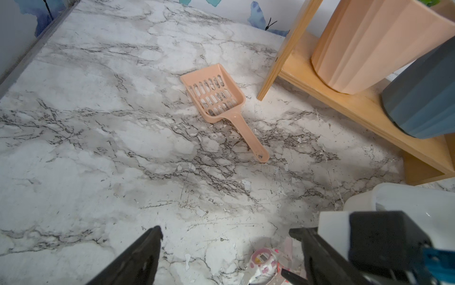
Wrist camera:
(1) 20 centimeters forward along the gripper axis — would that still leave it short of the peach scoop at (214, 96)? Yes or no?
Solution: Yes.
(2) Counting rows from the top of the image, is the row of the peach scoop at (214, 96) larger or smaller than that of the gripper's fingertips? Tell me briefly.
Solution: The row number is smaller for the peach scoop at (214, 96).
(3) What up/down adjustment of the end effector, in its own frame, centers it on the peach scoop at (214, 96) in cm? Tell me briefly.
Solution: 2.9 centimeters up in the tool frame.
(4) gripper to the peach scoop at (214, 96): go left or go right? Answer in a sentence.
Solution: The answer is left.
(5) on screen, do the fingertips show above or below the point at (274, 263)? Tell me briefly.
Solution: In the photo, the fingertips are above the point at (274, 263).
